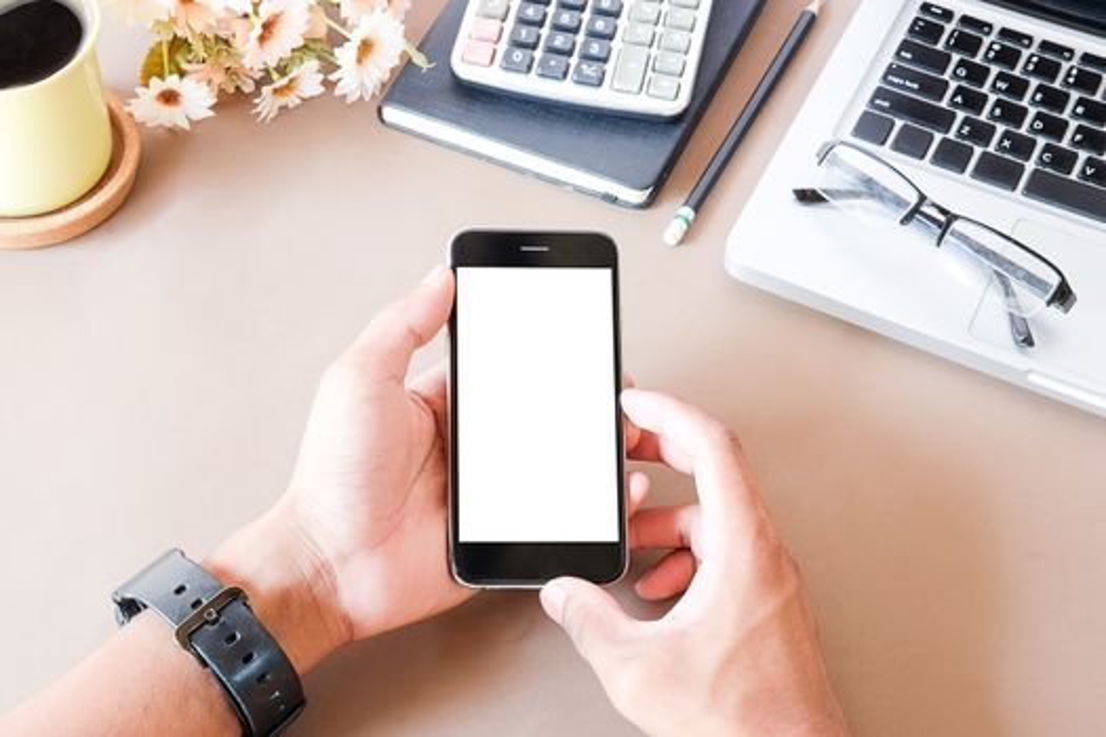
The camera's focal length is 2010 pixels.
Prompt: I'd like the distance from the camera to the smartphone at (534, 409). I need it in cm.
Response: 75.2 cm.

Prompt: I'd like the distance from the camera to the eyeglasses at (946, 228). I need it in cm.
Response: 81.3 cm.

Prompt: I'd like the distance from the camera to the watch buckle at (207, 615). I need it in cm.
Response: 71.4 cm.

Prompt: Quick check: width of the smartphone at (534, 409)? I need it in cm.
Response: 6.2 cm.

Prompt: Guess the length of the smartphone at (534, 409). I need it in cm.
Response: 13.3 cm.

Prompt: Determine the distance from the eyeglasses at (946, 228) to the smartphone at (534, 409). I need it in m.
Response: 0.192 m.

